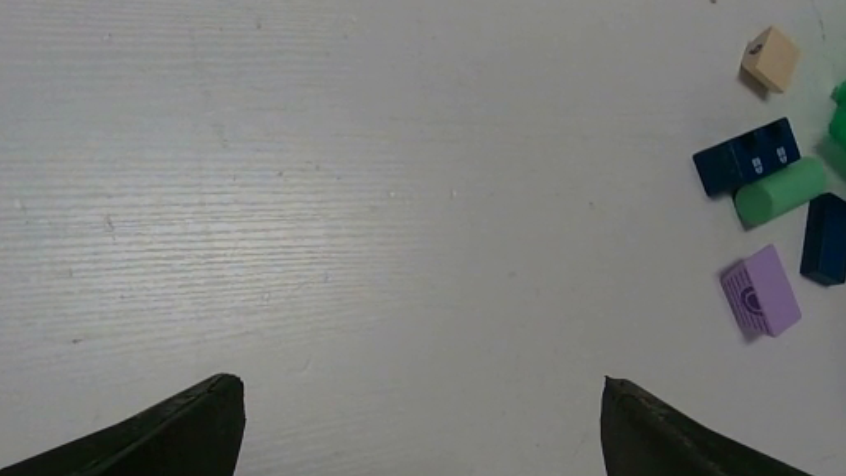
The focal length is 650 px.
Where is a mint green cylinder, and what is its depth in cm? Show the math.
Position in the image: (767, 198)
Opposite edges: (738, 213), (823, 171)
Apparent size = √((823 - 738)² + (213 - 171)²) = 95 px
Actual size ≈ 6.5 cm
Distance from the camera = focal length × actual size / apparent size = 650 × 6.5 / 95 = 44.5 cm
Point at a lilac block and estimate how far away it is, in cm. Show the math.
Position in the image: (762, 303)
Opposite edges: (745, 259), (777, 335)
Apparent size = √((777 - 745)² + (335 - 259)²) = 82 px
Actual size ≈ 5.3 cm
Distance from the camera = focal length × actual size / apparent size = 650 × 5.3 / 82 = 42.0 cm
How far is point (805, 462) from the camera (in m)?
0.439
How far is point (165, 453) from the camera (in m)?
0.109
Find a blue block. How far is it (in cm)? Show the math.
Position in the image: (748, 157)
Opposite edges: (701, 177), (794, 139)
Apparent size = √((794 - 701)² + (177 - 139)²) = 100 px
Actual size ≈ 6.6 cm
Distance from the camera = focal length × actual size / apparent size = 650 × 6.6 / 100 = 42.9 cm
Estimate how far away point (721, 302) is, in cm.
41.9
